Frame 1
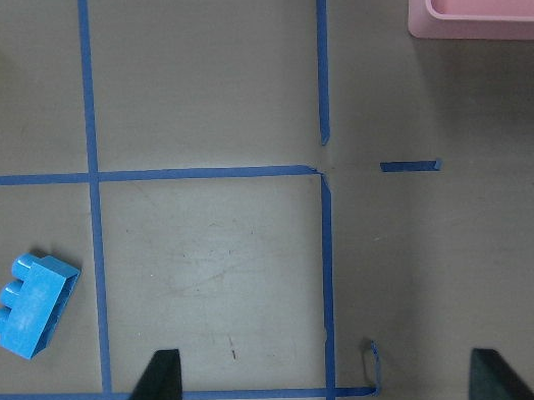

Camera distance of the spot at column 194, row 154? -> 0.490 metres
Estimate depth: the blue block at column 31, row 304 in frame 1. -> 0.487 metres
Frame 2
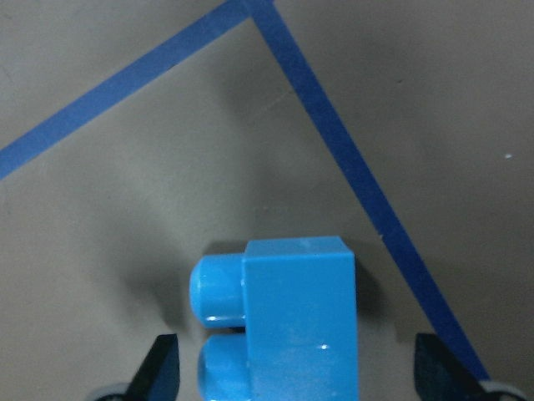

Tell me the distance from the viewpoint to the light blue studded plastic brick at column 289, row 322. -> 0.130 metres
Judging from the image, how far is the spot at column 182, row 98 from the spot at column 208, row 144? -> 0.021 metres
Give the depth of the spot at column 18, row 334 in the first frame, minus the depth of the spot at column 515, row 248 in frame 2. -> 0.333 metres
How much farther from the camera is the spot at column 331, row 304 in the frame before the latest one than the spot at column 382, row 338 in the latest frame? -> 0.334 metres
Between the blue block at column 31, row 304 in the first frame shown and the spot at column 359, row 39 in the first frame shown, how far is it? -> 0.420 metres
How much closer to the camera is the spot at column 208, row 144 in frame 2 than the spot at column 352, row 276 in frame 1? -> 0.336 metres
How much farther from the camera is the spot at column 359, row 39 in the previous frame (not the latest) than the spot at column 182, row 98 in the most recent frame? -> 0.311 metres
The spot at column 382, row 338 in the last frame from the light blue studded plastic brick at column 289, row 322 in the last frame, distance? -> 0.056 metres
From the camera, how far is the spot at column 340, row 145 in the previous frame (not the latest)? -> 0.478 metres
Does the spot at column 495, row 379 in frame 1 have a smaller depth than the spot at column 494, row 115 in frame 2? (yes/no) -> yes
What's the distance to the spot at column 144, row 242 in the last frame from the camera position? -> 0.161 metres
